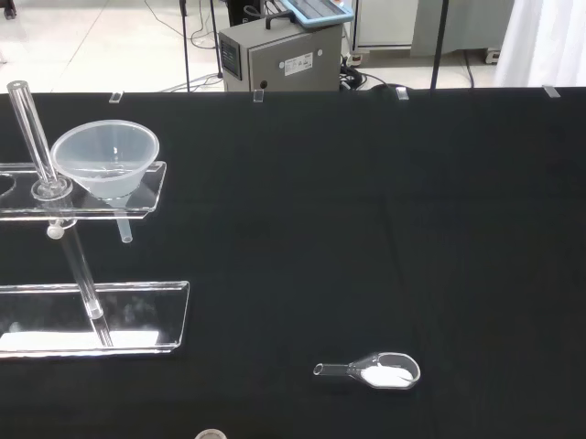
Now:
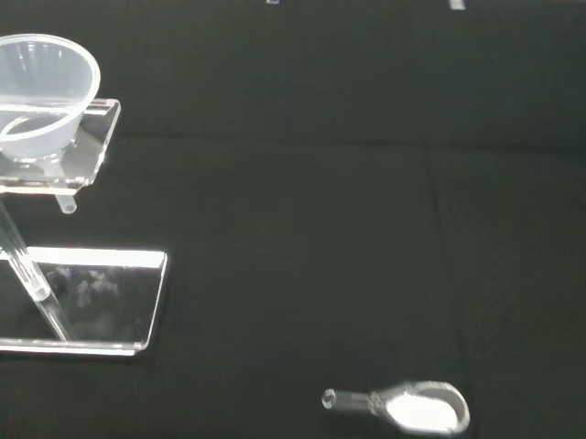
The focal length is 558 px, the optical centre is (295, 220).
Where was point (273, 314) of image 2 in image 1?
[272, 318]
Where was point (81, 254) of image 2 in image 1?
[123, 287]
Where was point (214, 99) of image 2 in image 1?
[215, 173]
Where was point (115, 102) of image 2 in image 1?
[163, 163]
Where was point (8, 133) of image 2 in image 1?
[98, 182]
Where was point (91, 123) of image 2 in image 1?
[148, 177]
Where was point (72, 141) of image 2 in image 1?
[138, 187]
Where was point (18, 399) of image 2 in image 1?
[86, 386]
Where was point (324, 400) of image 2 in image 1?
[314, 370]
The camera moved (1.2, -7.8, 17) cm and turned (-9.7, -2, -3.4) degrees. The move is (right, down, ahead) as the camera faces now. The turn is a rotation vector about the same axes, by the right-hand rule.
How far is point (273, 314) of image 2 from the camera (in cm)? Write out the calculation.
In image 1: (272, 318)
Lens distortion: small
With the camera's turn undone = (272, 318) rotated by (9.7, 2, 3.4) degrees = (289, 222)
Parallax in y = 222 - 314 = -92 px
Pixels from centre = 222 - 220 = 2 px
Depth = (focal length * move down - pixels from centre * move ahead) / parallax = (558 * (-7.8) - 2 * 17) / (-92) = (-4352.4 - 34) / (-92) = -4386.4 / (-92) = 47.7 cm
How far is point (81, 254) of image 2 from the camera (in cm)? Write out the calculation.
In image 1: (123, 287)
Lens distortion: small
With the camera's turn undone = (123, 287) rotated by (9.7, 2, 3.4) degrees = (144, 182)
Parallax in y = 182 - 254 = -72 px
Pixels from centre = 182 - 220 = -38 px
Depth = (focal length * move down - pixels from centre * move ahead) / parallax = (558 * (-7.8) - (-38) * 17) / (-72) = (-4352.4 - (-646)) / (-72) = -3706.4 / (-72) = 51.5 cm
